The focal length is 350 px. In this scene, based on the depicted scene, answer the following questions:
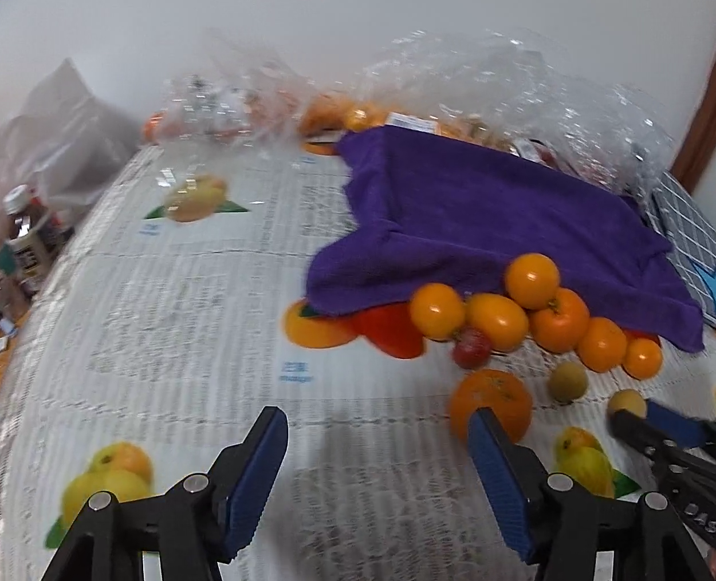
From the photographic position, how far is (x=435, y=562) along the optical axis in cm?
11.4

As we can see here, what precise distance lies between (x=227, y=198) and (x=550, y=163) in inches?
15.82

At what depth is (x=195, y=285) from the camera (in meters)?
0.208

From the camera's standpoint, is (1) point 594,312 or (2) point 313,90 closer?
(1) point 594,312

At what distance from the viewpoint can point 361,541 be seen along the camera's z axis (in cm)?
12.0

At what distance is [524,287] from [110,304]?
0.845 feet

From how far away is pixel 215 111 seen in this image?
300 mm

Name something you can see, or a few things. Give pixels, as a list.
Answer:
- lone orange [491, 403]

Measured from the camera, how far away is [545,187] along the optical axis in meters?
0.365

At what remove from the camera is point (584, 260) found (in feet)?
0.951

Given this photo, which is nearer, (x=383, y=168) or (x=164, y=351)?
(x=164, y=351)

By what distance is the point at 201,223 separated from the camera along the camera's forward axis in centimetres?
25.1

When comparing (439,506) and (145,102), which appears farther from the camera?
(145,102)

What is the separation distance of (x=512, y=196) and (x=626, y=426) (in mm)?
271

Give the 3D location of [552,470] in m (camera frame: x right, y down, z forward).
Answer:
(0.104, 0.095, 0.150)

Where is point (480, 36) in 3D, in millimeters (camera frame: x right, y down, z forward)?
(166, -370, 385)

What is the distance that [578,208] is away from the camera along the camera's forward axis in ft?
1.187

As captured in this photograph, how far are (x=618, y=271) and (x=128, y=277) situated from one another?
0.424 meters
